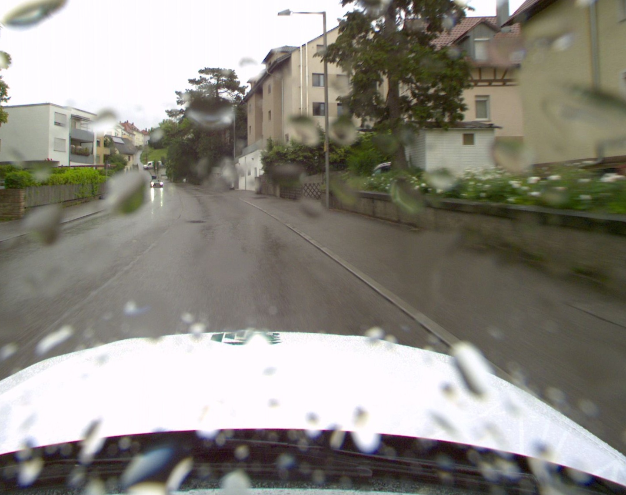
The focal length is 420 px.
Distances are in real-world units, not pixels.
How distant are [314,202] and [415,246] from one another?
41.8ft

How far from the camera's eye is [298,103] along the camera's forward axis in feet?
128

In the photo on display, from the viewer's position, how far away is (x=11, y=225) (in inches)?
486

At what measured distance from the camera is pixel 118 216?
16106mm

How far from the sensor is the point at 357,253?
8.24 m

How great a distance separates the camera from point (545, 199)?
23.4 feet

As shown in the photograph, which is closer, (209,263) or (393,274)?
(393,274)

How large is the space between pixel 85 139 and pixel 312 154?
33.7 metres

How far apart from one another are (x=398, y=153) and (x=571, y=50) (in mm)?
6072

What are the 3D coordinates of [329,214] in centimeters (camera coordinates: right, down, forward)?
(49, -122, 1551)

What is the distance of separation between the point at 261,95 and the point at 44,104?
81.2 ft

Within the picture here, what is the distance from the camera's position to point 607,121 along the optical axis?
13523mm

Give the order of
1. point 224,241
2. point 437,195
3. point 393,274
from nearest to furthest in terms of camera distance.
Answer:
point 393,274
point 224,241
point 437,195

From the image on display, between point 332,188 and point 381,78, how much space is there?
5.07m

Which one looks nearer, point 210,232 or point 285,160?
point 210,232

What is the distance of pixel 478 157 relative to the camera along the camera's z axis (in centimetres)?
1577

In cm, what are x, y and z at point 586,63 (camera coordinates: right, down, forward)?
(814, -556, 1365)

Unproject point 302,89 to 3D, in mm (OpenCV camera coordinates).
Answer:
(-1028, -14773, 38752)

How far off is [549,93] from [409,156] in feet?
16.2

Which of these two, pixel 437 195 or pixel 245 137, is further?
pixel 245 137

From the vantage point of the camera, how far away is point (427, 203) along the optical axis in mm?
10334

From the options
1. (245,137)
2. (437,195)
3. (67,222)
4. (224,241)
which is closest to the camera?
(224,241)

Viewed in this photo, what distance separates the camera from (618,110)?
1313cm
